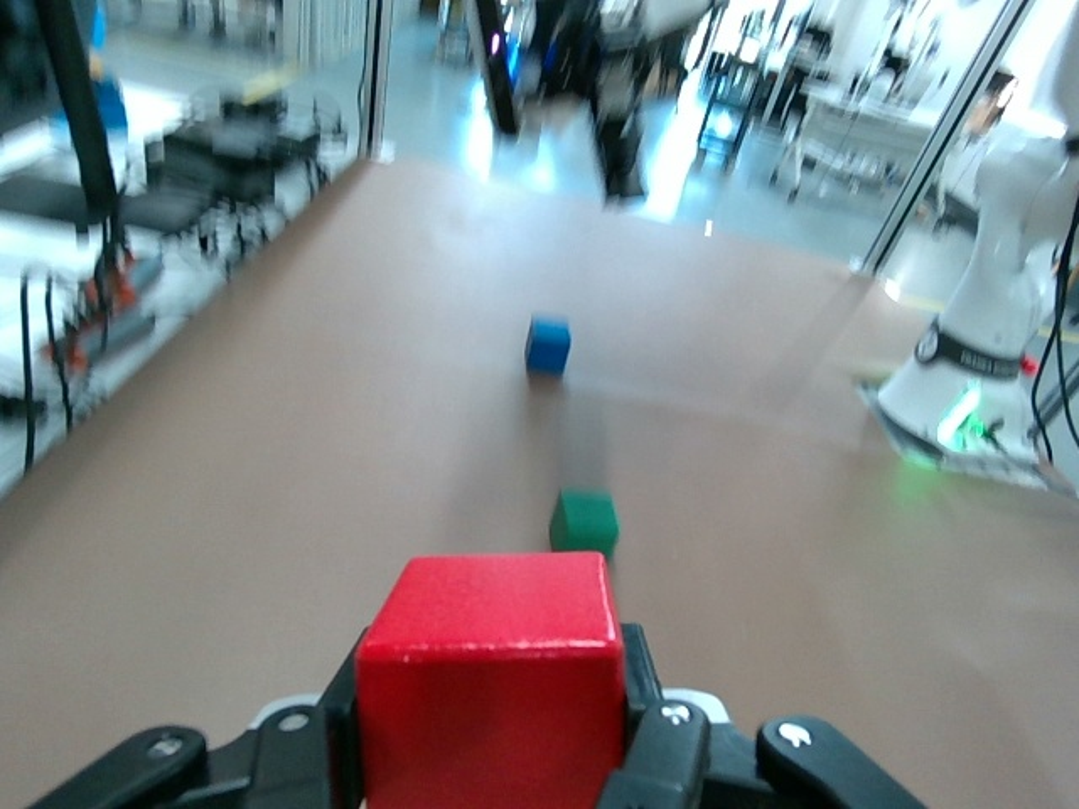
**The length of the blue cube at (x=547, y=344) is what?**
Physically, the blue cube at (x=547, y=344) is about 76 mm in length.

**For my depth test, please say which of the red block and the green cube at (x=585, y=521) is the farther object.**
From the camera's viewpoint, the farther of the red block and the green cube at (x=585, y=521) is the green cube.

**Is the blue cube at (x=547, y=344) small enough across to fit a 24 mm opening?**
No

